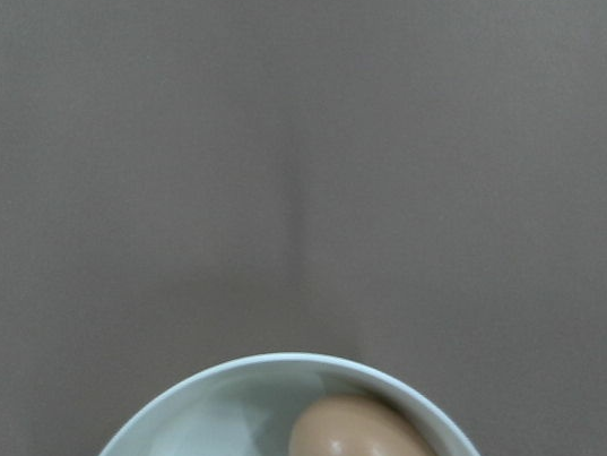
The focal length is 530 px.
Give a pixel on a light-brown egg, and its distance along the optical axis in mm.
<371, 455>, 149 millimetres
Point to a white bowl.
<261, 361>
